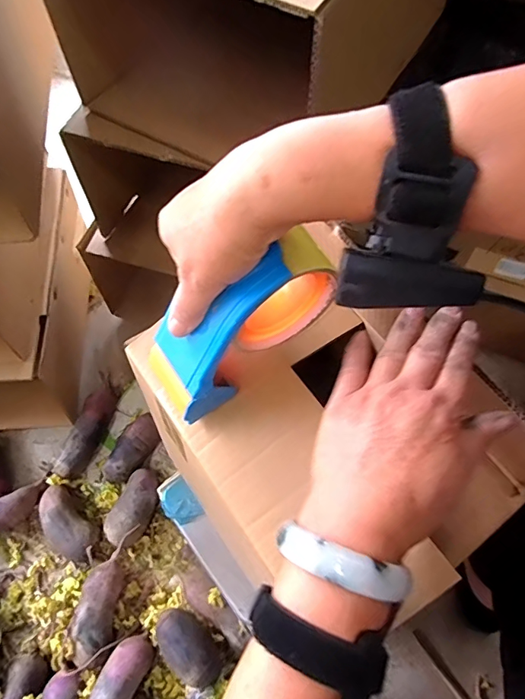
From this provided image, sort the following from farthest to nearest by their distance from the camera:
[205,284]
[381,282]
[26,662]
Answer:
[26,662]
[205,284]
[381,282]

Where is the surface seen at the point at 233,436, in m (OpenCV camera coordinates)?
(-0.023, 0.070, 0.359)

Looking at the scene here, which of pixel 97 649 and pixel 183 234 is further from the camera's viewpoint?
pixel 97 649

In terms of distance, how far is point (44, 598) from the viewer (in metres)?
0.670

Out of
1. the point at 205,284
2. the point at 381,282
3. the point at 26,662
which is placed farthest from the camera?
the point at 26,662

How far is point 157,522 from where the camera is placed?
72.0 cm

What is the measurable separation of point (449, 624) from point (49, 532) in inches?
24.01

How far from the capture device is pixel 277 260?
10.95 inches

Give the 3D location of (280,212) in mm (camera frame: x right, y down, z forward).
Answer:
(8, -64, 224)

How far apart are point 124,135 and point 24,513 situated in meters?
0.578

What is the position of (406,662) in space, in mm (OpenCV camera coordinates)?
(206, 449, 640)

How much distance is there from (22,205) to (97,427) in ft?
1.357

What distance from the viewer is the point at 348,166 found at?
204 millimetres

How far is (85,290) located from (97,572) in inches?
21.72

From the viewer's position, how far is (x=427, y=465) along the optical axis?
24.3 centimetres

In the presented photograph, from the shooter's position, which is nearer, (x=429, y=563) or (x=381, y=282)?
(x=381, y=282)

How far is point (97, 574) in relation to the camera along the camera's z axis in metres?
0.636

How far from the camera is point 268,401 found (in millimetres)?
363

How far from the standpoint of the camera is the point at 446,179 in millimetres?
192

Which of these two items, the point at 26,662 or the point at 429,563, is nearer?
the point at 429,563

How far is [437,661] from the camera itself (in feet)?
2.112

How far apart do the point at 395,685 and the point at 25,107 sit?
0.865 m

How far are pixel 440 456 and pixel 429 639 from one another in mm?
573
